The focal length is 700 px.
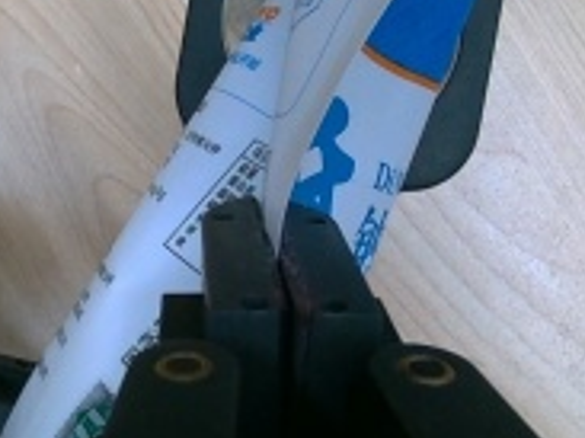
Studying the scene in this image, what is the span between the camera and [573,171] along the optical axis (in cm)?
26.3

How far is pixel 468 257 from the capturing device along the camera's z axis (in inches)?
10.13

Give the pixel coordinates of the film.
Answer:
[286, 158]

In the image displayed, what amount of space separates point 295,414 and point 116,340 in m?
0.048

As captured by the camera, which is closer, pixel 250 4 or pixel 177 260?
pixel 177 260

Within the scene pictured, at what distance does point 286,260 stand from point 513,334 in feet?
0.615

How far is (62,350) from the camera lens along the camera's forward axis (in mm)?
132

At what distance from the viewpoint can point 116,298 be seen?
0.117m

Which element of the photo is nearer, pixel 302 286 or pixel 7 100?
pixel 302 286

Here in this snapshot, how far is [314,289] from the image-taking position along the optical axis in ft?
0.275

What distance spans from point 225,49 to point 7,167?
0.112 meters

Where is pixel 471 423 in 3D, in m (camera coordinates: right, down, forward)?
(0.016, 0.019, 0.066)

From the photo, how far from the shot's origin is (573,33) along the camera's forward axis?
0.862 ft

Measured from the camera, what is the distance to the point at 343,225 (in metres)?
0.135

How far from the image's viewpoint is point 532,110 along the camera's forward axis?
0.261m

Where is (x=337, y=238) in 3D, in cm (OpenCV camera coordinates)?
(0.6, 0.3, 9.8)

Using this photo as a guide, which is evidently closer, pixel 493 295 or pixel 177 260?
pixel 177 260
